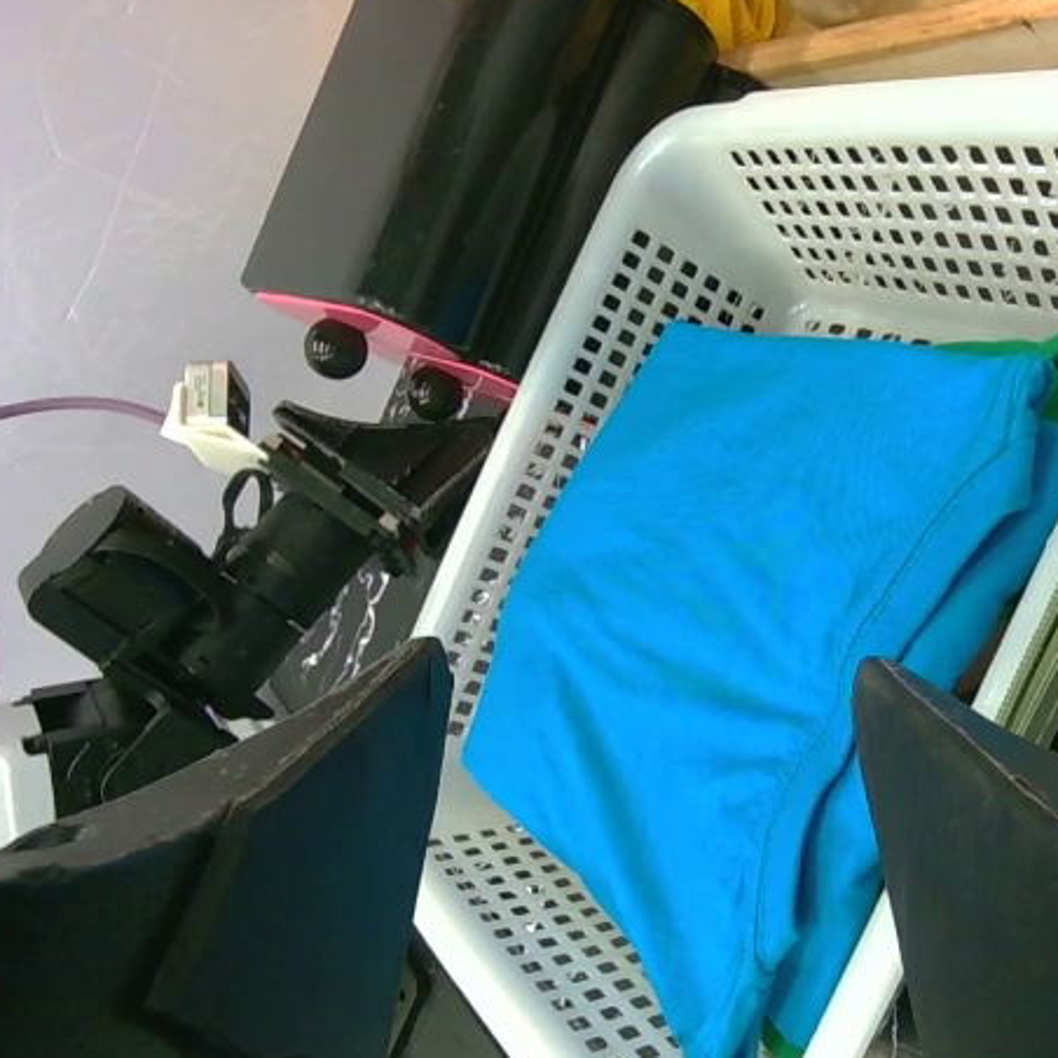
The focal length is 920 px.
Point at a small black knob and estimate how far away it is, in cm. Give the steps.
Location: (338, 349)
Edges: (305, 348), (366, 348)
Size in the image = 366 - 305 = 61 px
Real size ~ 2.9 cm
Depth = focal length * real size / size in the image = 920 * 2.9 / 61 = 43.7 cm
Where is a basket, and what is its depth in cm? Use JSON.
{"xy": [981, 207], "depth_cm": 32.1}
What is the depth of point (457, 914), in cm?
35.5
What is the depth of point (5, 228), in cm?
60.1
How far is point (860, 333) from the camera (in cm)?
42.5
